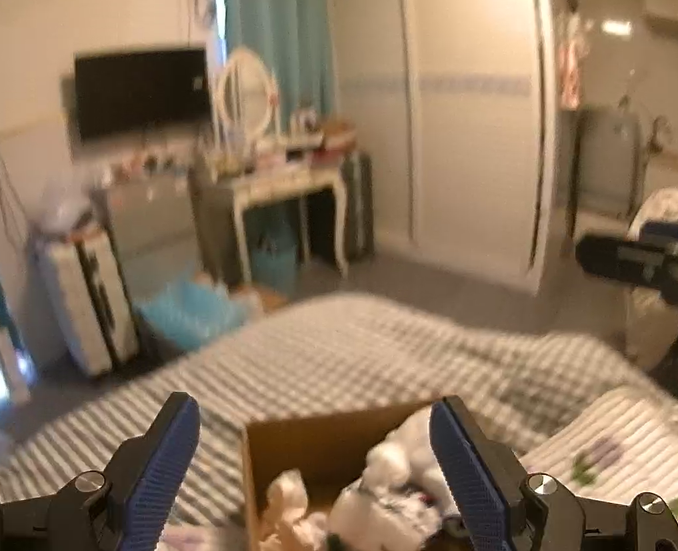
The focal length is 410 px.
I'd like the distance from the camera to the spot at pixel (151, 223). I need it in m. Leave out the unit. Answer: 1.625
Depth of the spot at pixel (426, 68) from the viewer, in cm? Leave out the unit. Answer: 216.7
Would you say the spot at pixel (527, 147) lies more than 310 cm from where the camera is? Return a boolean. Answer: false
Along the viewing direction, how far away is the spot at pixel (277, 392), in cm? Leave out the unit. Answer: 52.9
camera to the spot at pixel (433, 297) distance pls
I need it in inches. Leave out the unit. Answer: 86.2
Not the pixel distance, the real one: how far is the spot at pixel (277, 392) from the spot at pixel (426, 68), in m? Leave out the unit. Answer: 2.220
